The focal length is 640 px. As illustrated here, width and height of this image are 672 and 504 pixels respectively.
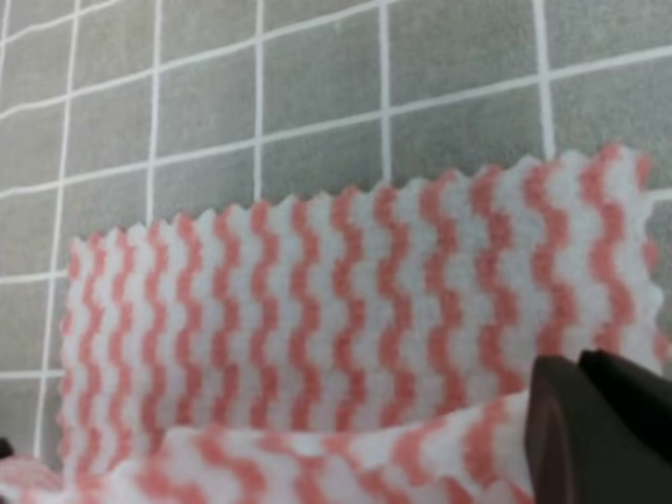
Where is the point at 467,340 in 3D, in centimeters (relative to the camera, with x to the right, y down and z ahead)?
(3.9, 1.9, 17.3)

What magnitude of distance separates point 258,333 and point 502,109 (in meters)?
0.100

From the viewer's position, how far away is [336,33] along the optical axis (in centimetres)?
21.5

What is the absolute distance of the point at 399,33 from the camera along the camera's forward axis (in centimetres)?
20.3

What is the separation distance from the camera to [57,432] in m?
0.239

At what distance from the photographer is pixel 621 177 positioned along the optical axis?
164 mm

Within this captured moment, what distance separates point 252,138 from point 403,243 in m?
0.071

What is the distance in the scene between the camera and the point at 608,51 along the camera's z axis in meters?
0.172

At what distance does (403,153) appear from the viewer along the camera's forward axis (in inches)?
7.66

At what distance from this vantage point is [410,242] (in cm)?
18.7

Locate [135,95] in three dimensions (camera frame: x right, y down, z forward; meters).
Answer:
(-0.075, -0.069, 0.254)

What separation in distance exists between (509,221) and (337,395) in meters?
0.070

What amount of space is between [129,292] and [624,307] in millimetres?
164

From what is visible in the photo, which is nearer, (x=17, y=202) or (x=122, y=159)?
(x=122, y=159)

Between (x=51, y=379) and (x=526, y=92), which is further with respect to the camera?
(x=51, y=379)

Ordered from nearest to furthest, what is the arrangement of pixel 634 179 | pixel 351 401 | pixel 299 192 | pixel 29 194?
pixel 634 179 < pixel 351 401 < pixel 299 192 < pixel 29 194

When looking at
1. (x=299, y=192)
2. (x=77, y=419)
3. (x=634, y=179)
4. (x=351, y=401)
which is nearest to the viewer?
(x=634, y=179)

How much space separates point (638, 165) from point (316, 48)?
0.110 metres

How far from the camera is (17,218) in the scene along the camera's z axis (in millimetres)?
274

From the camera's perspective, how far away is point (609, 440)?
0.078 meters

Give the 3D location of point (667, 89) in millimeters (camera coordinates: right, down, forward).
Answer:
(87, -46, 163)

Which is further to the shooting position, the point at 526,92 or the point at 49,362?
the point at 49,362

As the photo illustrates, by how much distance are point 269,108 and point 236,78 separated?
0.021 meters
